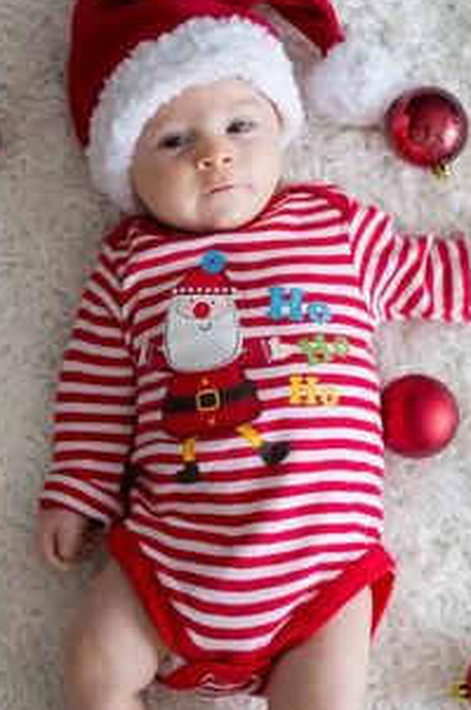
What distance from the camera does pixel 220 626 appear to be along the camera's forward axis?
1.15 m

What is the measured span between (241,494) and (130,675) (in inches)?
8.6

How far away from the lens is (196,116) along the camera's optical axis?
1.18 metres

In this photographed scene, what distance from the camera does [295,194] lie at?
1.27 m

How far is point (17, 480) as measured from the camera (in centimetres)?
130

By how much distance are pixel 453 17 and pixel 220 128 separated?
1.13ft

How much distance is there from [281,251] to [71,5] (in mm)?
392

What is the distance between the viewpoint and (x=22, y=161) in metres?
1.33

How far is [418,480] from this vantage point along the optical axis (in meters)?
1.30

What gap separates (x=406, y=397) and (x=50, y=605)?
1.48 feet

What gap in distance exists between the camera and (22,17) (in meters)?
1.33

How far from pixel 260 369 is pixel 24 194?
359mm

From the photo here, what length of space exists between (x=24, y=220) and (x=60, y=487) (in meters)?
0.31

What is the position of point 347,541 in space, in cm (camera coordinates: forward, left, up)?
(117, -11, -19)

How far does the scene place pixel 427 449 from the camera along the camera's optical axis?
124cm

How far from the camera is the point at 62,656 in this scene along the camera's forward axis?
122 centimetres

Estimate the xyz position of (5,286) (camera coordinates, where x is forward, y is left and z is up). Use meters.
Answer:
(1.32, 0.26, 0.08)

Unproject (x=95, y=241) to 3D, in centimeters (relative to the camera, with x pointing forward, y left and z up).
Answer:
(132, 16, 13)
